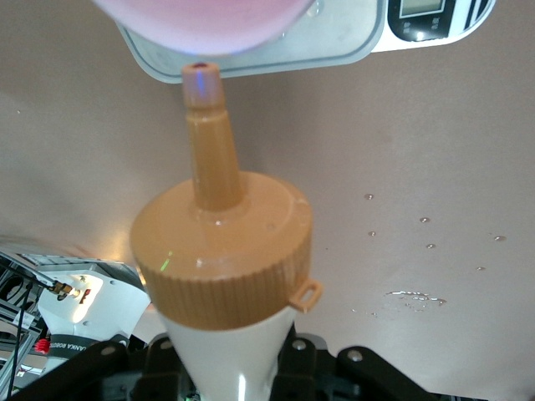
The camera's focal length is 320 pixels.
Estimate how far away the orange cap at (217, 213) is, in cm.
7.3
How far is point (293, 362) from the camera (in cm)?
10.7
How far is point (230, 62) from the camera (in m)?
0.193
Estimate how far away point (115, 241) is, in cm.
49.2
